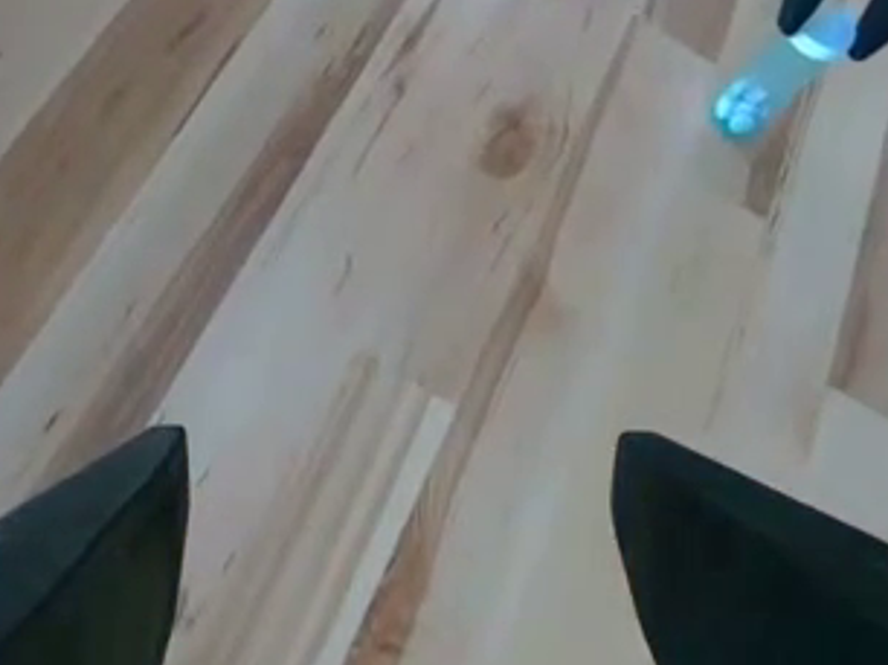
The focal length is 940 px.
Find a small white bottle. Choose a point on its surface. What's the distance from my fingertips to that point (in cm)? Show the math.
Where the fingertips would meet: pixel (422, 477), depth: about 11.0 cm
Small white bottle: pixel (782, 71), depth: about 36.9 cm
Ahead = object depth - fingertip depth = 36.9 - 11.0 = 25.9 cm
Right of the fingertips: about 16.6 cm
Down from the fingertips: about -11.5 cm
Straight-line distance = sqrt(ahead^2 + right^2 + down^2) = sqrt(25.9^2 + 16.6^2 + (-11.5)^2) = 32.8 cm
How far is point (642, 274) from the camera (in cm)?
36.7
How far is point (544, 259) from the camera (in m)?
0.36
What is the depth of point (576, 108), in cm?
38.7
